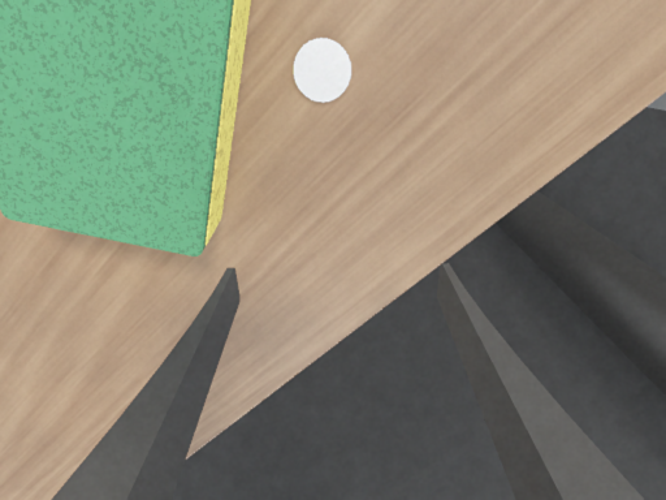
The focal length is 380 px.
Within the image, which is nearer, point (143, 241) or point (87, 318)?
point (143, 241)

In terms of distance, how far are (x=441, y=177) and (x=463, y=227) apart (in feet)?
0.095

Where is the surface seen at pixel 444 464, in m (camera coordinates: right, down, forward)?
(0.150, 0.289, 0.520)

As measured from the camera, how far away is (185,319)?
0.211 metres

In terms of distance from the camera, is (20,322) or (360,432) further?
(360,432)

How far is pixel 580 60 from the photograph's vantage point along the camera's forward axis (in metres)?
0.156

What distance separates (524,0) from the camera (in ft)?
0.478

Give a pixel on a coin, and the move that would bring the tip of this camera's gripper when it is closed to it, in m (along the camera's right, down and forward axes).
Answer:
(321, 69), offset (-0.006, -0.084, 0.002)

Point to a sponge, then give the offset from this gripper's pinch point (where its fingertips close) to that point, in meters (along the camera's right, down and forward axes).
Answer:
(120,116), offset (-0.072, -0.056, -0.025)

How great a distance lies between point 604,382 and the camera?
0.443 m

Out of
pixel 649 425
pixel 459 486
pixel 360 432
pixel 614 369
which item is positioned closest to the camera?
pixel 649 425

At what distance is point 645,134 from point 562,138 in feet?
2.100

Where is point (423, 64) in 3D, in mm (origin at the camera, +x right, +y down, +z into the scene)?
(36, -75, 155)

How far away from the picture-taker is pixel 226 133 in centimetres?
15.0

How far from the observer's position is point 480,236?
0.780 meters

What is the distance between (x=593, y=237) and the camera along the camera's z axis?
1.671ft

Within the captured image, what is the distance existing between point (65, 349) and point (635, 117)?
87.5 centimetres

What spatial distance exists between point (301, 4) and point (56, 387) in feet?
0.817

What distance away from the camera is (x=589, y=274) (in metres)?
0.469
